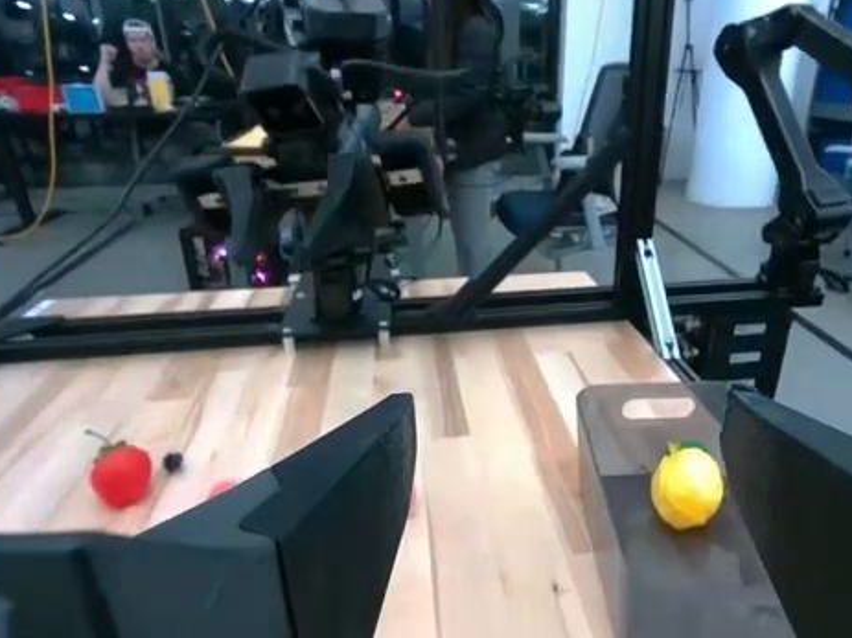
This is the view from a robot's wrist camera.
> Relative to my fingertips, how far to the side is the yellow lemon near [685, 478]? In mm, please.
Right: 111 millimeters.
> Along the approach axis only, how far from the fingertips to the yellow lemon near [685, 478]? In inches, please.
Approximately 10 inches.
